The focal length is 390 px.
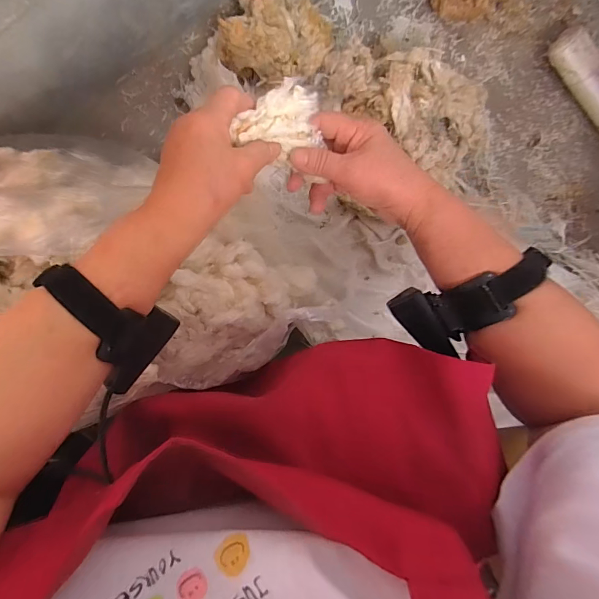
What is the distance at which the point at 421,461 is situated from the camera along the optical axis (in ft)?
0.75

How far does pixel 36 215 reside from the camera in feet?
0.94

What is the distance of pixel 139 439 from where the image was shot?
16.06 inches

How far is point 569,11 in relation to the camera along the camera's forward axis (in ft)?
1.79

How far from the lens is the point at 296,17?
0.47 meters

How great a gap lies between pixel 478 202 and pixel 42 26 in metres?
0.54

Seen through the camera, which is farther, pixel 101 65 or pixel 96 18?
pixel 101 65

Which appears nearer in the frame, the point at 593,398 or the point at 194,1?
the point at 593,398

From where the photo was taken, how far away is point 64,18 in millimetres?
343

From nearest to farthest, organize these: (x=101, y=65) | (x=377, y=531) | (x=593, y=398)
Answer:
(x=377, y=531) → (x=593, y=398) → (x=101, y=65)

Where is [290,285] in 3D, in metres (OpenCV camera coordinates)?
(-0.012, -0.017, 0.428)

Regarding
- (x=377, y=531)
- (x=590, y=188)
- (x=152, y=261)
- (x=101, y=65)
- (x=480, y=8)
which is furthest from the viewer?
(x=590, y=188)

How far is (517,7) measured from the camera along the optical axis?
53.7 centimetres

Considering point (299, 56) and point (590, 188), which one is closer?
point (299, 56)

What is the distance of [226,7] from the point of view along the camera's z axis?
0.49m

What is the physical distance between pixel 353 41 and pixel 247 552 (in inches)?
20.55

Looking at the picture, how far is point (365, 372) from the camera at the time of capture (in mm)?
256

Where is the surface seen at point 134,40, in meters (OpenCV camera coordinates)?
(-0.201, -0.315, 0.440)

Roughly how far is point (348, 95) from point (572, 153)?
1.142 ft

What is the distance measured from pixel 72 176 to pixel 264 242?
0.22 meters

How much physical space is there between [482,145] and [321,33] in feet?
0.85

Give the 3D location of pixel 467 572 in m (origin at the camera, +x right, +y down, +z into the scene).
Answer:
(0.063, 0.104, 0.163)

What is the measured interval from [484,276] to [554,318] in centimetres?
5.1
